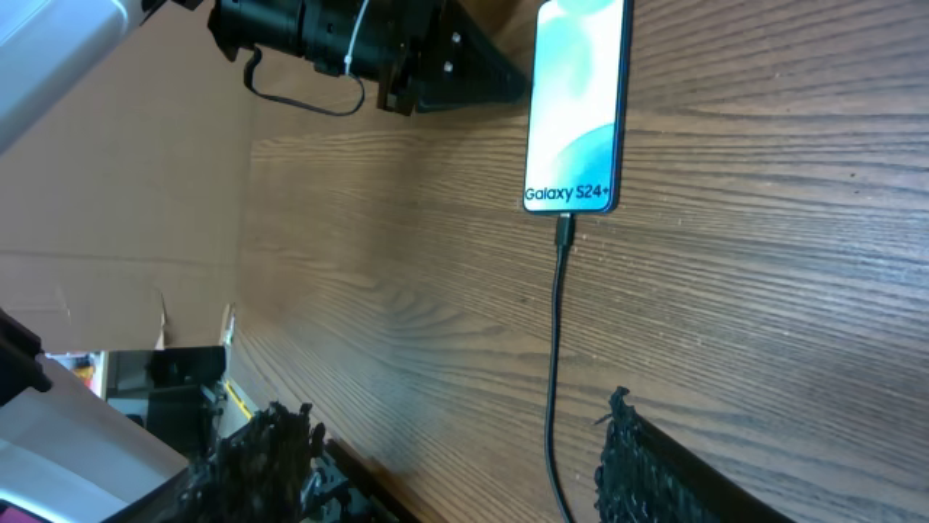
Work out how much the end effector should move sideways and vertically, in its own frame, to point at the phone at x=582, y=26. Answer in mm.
Move the gripper 82mm to the right and 83mm up.
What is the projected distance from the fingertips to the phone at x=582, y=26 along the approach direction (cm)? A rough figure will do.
29cm.
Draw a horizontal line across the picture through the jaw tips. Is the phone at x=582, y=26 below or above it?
The phone at x=582, y=26 appears above the jaw tips in the picture.
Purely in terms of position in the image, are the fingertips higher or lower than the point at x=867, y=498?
In the image, the fingertips appear higher than the point at x=867, y=498.
